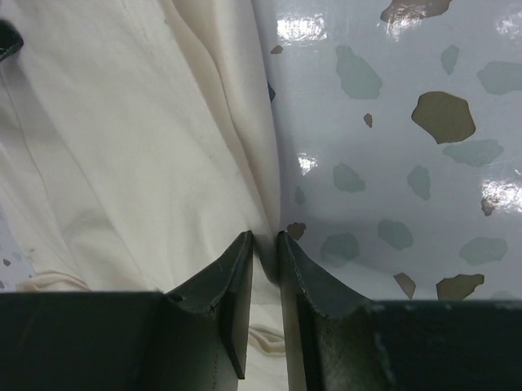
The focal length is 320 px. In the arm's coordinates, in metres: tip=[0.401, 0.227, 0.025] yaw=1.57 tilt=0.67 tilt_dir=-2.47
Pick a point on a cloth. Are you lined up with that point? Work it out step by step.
Cloth: at (139, 152)
Spot straight below the gripper: (265, 238)
Gap right in the picture ≈ -0.071 m
Gap up in the picture ≈ 0.034 m
Picture right, in the arm's axes = (cos(yaw), sin(yaw)) = (cos(1.57), sin(1.57)) = (0.001, 1.000)
Picture up, in the arm's axes = (-sin(yaw), cos(yaw)) = (-1.000, 0.001)
Move = gap right × picture right + gap up × picture up = -0.071 × (0.001, 1.000) + 0.034 × (-1.000, 0.001) = (-0.034, -0.071) m
New position = tip + move = (0.401, 0.227) + (-0.034, -0.071) = (0.367, 0.156) m
Distance to move = √((-0.034)² + (-0.071)²) = 0.079 m
Lined up (within 0.02 m)? 0.079 ≥ 0.02, so no
